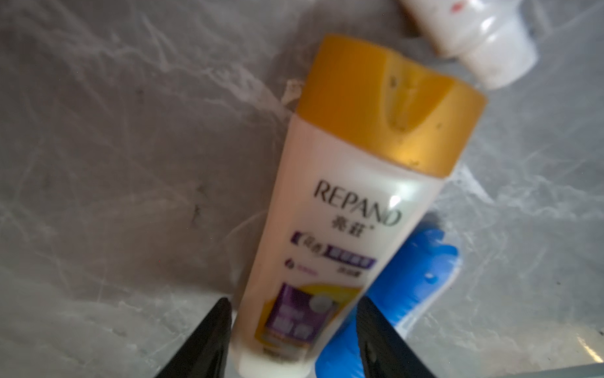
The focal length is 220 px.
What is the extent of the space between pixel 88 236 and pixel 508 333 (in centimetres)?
21.9

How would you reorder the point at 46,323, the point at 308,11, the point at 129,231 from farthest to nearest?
the point at 46,323
the point at 129,231
the point at 308,11

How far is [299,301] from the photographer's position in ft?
0.222

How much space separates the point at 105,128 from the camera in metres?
0.065

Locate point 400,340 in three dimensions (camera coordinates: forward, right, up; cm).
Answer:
(7.3, 3.2, -4.6)

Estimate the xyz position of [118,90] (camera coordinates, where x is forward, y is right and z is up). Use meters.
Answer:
(0.061, -0.053, 0.026)

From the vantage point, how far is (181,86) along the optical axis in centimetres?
6.1

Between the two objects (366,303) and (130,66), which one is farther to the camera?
(366,303)

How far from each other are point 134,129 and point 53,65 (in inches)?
0.90

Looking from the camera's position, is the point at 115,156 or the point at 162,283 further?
the point at 162,283

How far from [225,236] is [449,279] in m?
0.088

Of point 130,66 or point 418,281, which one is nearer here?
point 130,66

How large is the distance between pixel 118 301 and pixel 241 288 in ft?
0.191

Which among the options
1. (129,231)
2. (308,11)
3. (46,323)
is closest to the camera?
(308,11)

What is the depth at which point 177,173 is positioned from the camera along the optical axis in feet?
0.241

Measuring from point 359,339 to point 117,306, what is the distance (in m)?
0.112

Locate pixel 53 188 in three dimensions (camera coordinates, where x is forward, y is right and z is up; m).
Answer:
(0.073, -0.086, 0.000)

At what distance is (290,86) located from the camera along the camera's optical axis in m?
0.063

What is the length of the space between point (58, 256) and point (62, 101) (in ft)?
0.208

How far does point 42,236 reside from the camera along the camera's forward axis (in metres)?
0.082

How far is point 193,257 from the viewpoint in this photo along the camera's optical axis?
9.1cm

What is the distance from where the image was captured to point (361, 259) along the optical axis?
0.203 ft

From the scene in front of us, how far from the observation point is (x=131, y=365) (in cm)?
12.7
